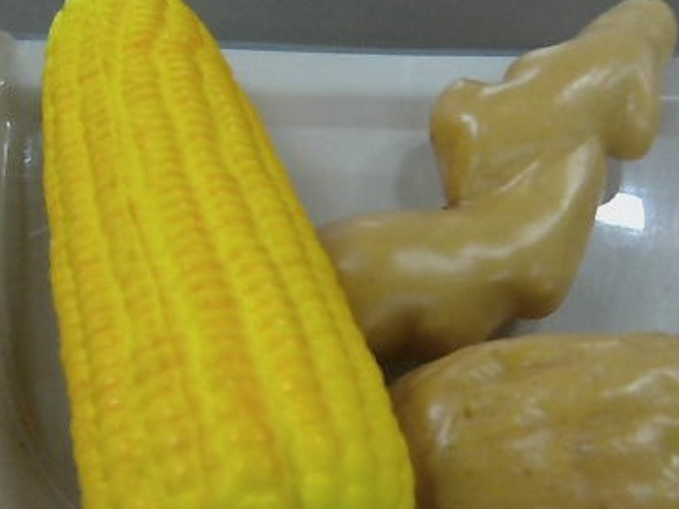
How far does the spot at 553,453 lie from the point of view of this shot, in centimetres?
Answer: approx. 15.2 centimetres
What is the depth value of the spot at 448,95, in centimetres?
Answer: approx. 22.0 centimetres
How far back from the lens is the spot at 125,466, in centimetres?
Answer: approx. 13.1 centimetres
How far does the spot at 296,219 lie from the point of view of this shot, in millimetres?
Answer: approx. 166 millimetres
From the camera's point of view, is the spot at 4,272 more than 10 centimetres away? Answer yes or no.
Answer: yes
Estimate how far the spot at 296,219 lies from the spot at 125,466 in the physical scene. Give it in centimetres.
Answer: approx. 5.8 centimetres
